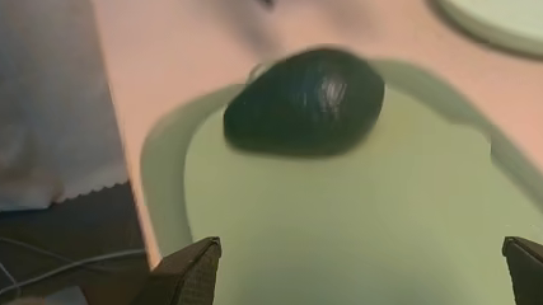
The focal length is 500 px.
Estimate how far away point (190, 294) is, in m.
0.10
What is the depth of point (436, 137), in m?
0.29
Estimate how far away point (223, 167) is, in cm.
27.0
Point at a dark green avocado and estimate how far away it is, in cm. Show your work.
Position in the image: (317, 102)
Edge pixels: (232, 101), (382, 101)
Size in pixels = 382 − 232 = 150 px
Real size ≈ 8.3 cm
Distance = focal length × real size ÷ size in pixels = 500 × 8.3 ÷ 150 = 27.7 cm
